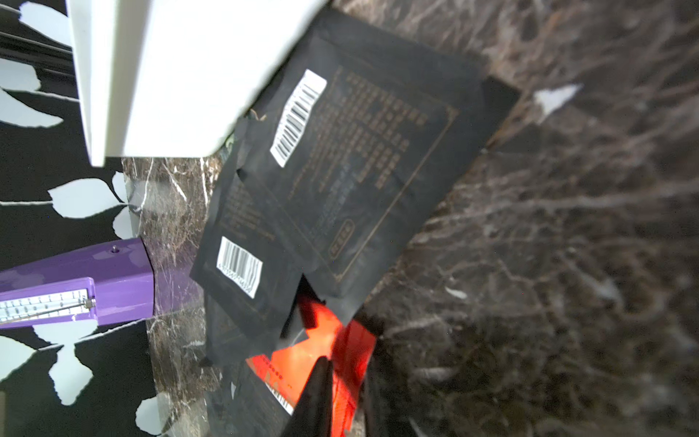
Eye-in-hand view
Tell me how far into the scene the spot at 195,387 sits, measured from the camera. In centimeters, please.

27.1 cm

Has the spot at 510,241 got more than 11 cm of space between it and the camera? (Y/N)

N

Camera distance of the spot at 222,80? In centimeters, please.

10.3 cm

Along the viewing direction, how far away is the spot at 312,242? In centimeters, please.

8.9 cm

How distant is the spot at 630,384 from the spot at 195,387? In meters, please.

0.345 m

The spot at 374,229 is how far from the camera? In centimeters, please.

7.3 cm

